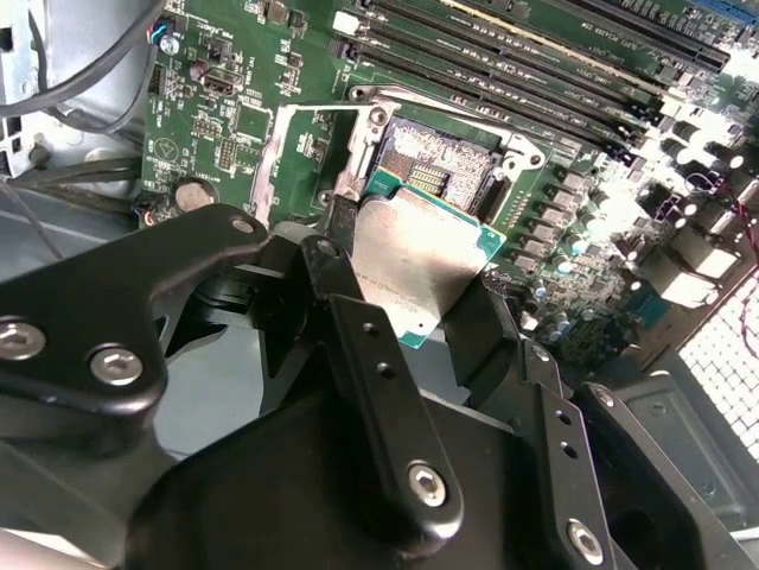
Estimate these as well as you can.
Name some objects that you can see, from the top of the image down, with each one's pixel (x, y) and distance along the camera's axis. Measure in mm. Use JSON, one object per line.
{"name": "black RAM slot", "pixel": [663, 39], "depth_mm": 202}
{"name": "black cable", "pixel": [103, 64], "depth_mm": 171}
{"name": "black RAM slot", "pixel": [502, 93], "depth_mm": 217}
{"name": "black cable", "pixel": [76, 119], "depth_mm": 244}
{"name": "green motherboard", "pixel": [587, 135], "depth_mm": 229}
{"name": "black cable", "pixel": [122, 137], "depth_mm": 250}
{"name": "black cable", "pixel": [119, 165], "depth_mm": 254}
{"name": "black cable", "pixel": [126, 175], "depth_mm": 257}
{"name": "black cable", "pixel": [74, 195], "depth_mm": 268}
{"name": "black cable", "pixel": [31, 216], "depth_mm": 239}

